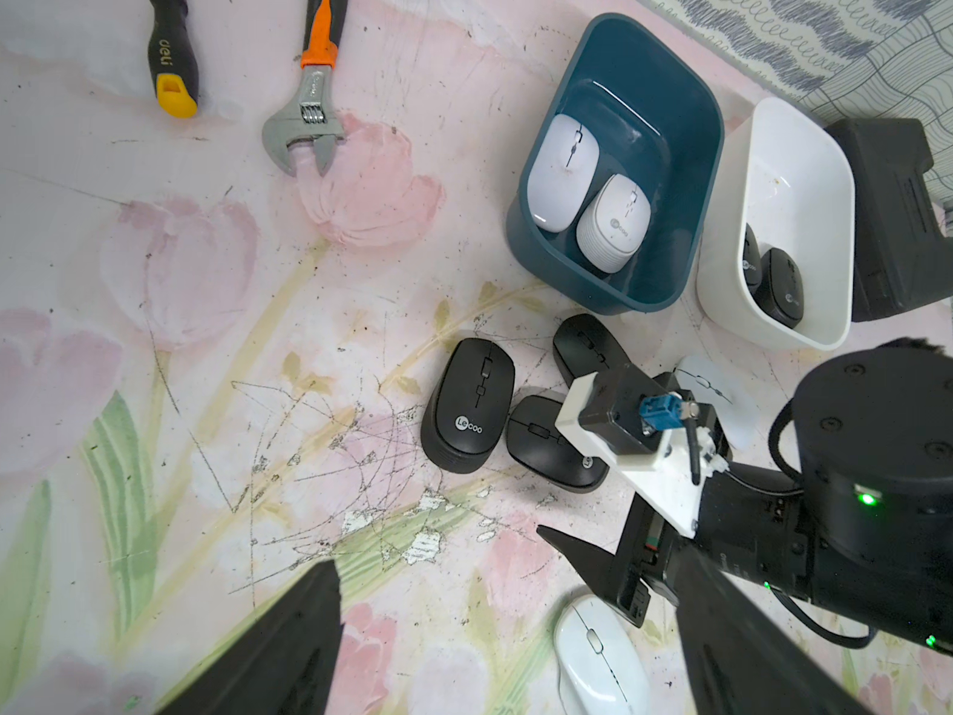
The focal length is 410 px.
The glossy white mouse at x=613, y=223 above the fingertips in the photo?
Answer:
Yes.
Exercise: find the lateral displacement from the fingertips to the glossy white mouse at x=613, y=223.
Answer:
In the left-right direction, the glossy white mouse at x=613, y=223 is displaced from the claw by 9.3 cm to the right.
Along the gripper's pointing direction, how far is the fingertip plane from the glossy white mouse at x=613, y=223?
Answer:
Counting only the direction the gripper points, the glossy white mouse at x=613, y=223 is ahead of the jaw tips by 31.7 cm.
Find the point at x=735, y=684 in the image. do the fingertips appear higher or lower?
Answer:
In the image, the fingertips appear higher than the point at x=735, y=684.
